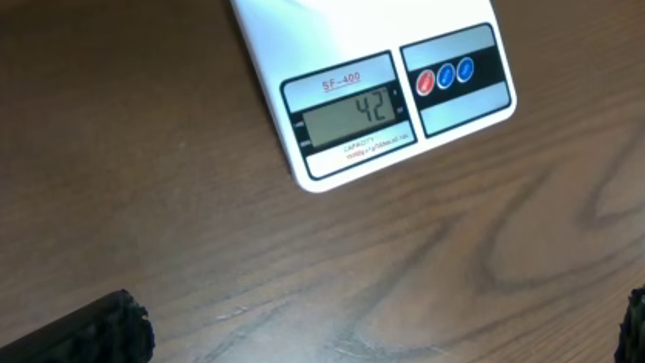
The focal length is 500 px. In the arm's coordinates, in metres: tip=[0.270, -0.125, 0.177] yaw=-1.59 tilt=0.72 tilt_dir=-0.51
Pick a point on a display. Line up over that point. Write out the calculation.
Display: pixel (361, 111)
Spot straight below the gripper: (251, 266)
Offset right in the image: about 0.052 m
Offset up in the image: about 0.084 m
Image right, in the arm's axes = (cos(yaw), sin(yaw)) = (cos(-1.59), sin(-1.59)) = (-0.019, -1.000)
Image up, in the arm's axes = (-sin(yaw), cos(yaw)) = (1.000, -0.019)
Move = offset right * image right + offset up * image up = 0.052 * (-0.019, -1.000) + 0.084 * (1.000, -0.019) = (0.083, -0.054) m
Goal = tip + move = (0.270, -0.125) + (0.083, -0.054) = (0.353, -0.179) m
Distance to move = sqrt(0.083^2 + (-0.054)^2) = 0.099 m
Lined up to begin with (within 0.02 m)? 0.099 >= 0.02, so no
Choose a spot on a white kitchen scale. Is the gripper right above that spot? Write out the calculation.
White kitchen scale: pixel (375, 45)
Spot straight below the gripper: (251, 266)
Offset right in the image: about 0.059 m
Offset up in the image: about 0.121 m
Image right, in the arm's axes = (cos(yaw), sin(yaw)) = (cos(-1.59), sin(-1.59)) = (-0.019, -1.000)
Image up, in the arm's axes = (-sin(yaw), cos(yaw)) = (1.000, -0.019)
Move = offset right * image right + offset up * image up = 0.059 * (-0.019, -1.000) + 0.121 * (1.000, -0.019) = (0.120, -0.061) m
Goal = tip + move = (0.270, -0.125) + (0.120, -0.061) = (0.390, -0.186) m
Distance to move = sqrt(0.120^2 + (-0.061)^2) = 0.135 m
Lined up (within 0.02 m)? 0.135 >= 0.02, so no
